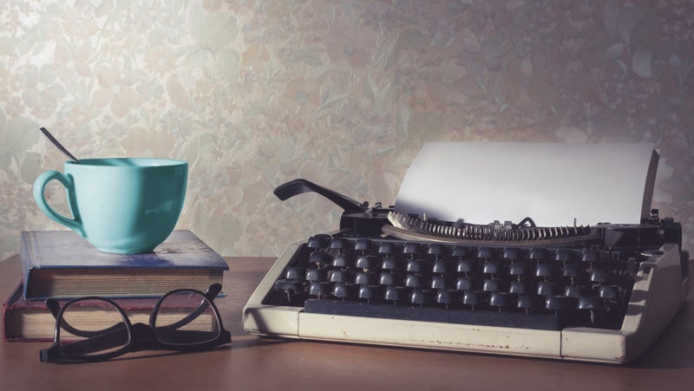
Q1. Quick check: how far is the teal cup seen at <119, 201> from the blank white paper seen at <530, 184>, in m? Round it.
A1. Looks like 0.38 m.

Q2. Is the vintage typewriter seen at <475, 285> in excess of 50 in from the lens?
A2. No

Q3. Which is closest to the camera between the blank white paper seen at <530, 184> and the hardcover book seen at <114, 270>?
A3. The hardcover book.

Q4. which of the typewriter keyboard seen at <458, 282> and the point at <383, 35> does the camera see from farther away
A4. Looks like the point at <383, 35>.

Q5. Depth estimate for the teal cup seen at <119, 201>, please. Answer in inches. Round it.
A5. Approximately 40 in.

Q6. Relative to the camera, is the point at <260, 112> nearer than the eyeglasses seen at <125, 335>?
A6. No

